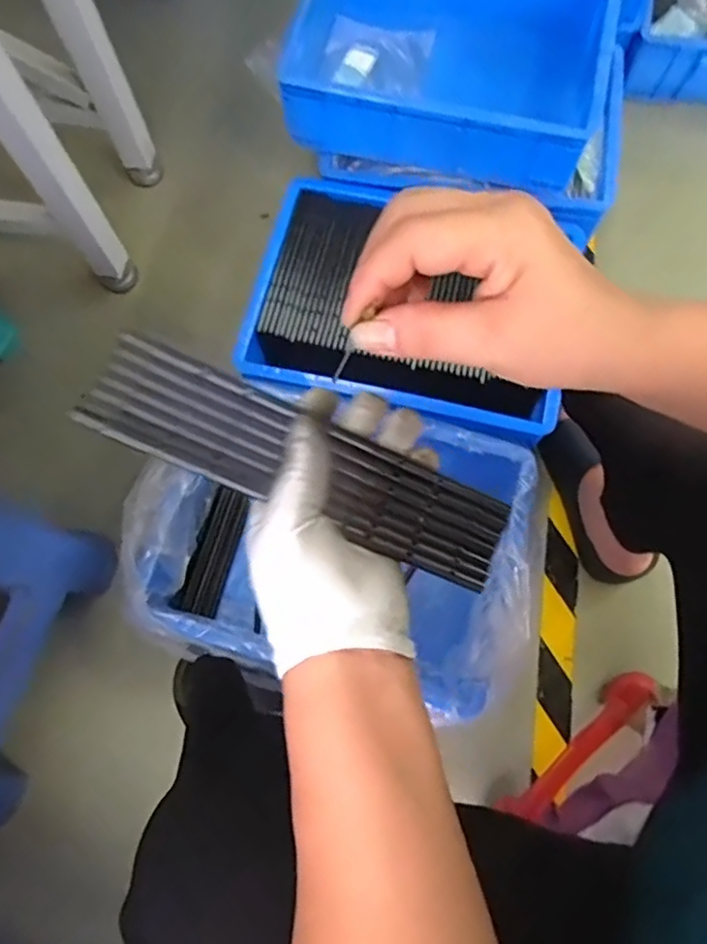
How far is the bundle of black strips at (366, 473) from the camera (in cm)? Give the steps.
Edge pixels: (103, 373), (494, 553)
Physical size ≈ 22.2 cm
Size in the image = √((494 - 103)² + (553 - 373)²) = 430 px
Focal length ≈ 620 px
Depth = focal length · physical size / size in the image = 620 · 22.2 / 430 = 32.0 cm
